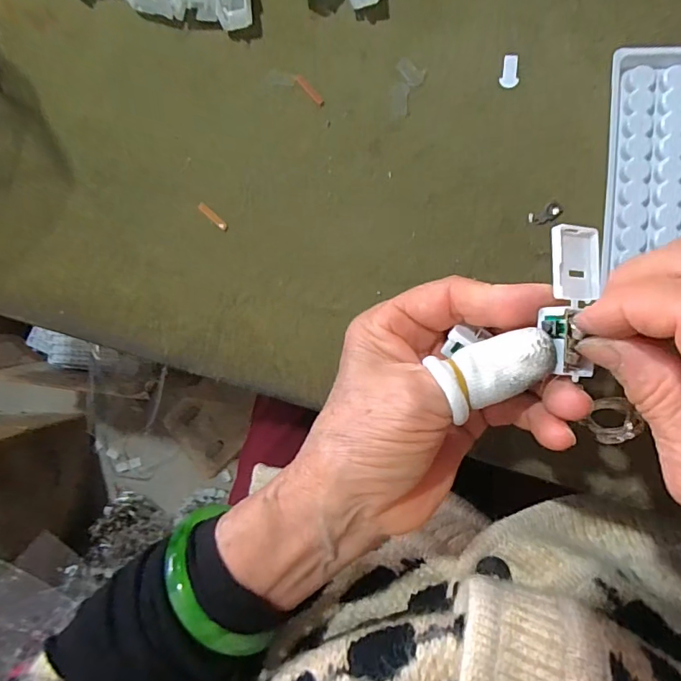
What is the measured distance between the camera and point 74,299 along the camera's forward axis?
28.3 centimetres

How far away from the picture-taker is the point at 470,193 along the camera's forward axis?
25.1 centimetres

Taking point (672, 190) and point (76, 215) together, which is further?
point (76, 215)

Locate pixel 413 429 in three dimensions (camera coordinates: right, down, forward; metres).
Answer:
(0.026, 0.032, 0.169)

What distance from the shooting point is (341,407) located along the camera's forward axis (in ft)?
0.608

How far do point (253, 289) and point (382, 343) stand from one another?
10.2cm

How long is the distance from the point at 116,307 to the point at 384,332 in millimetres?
173

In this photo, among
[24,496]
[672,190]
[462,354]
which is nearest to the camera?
[462,354]

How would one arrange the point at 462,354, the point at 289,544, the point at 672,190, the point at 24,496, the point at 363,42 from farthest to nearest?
the point at 24,496 → the point at 363,42 → the point at 672,190 → the point at 289,544 → the point at 462,354

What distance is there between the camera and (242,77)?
0.271 m

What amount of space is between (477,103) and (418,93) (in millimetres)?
32

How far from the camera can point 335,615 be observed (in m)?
0.262

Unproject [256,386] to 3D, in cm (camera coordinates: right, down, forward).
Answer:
(-4.7, 2.6, 26.5)

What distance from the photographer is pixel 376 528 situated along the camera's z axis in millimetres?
191

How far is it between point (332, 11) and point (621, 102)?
161 mm

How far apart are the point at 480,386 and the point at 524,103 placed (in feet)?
0.546

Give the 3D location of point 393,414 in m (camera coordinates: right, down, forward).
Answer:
(0.019, 0.027, 0.170)

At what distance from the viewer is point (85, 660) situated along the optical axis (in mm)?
232

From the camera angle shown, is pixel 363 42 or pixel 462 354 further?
pixel 363 42

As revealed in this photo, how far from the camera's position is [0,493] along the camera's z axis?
79.7 cm

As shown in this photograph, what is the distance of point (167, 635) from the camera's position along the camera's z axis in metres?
0.219

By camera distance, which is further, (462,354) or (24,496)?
(24,496)

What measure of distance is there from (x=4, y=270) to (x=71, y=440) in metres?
0.816
